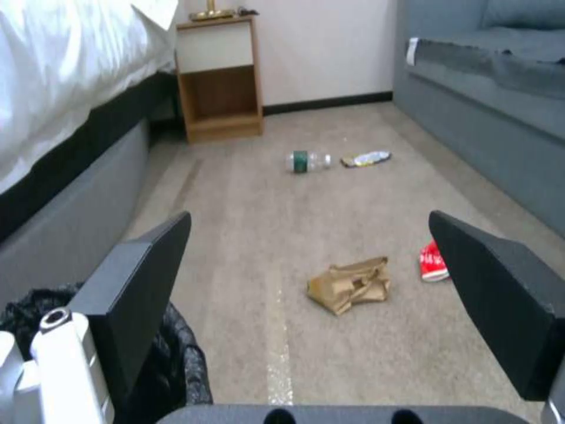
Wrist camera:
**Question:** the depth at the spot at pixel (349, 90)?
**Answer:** Approximately 178.4cm.

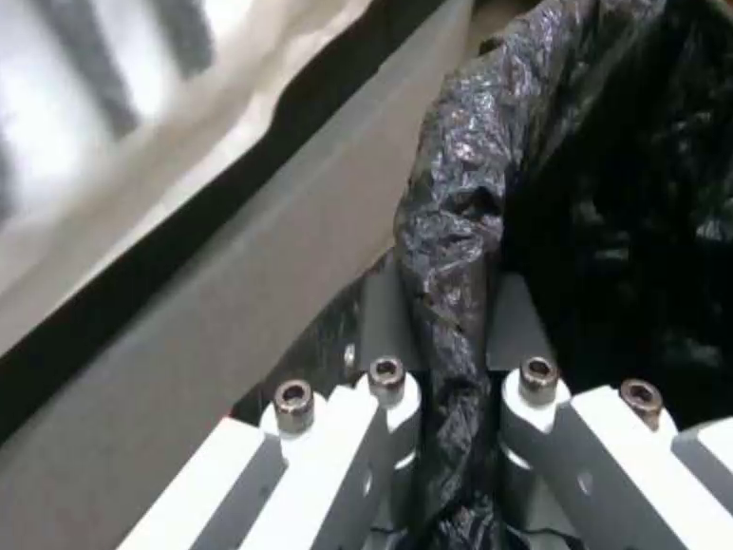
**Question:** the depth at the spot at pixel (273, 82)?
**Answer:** Approximately 37.9cm.

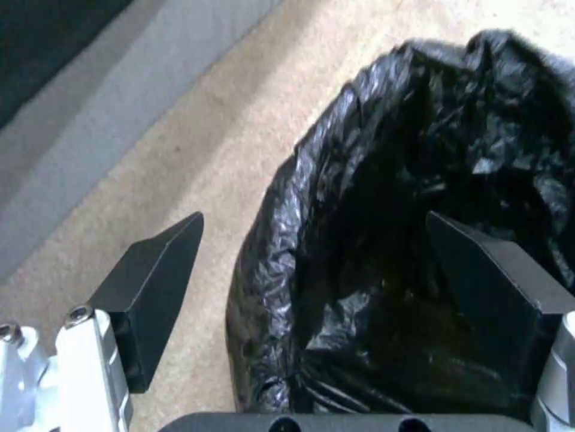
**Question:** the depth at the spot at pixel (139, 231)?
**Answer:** Approximately 40.3cm.

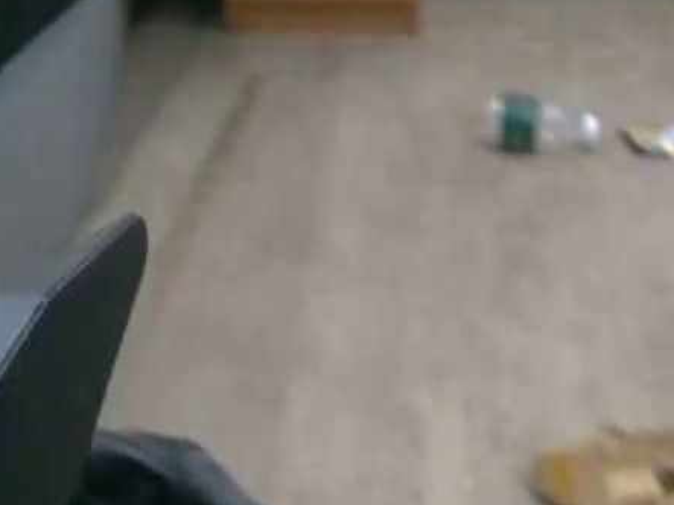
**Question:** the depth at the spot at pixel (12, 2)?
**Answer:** Approximately 87.9cm.

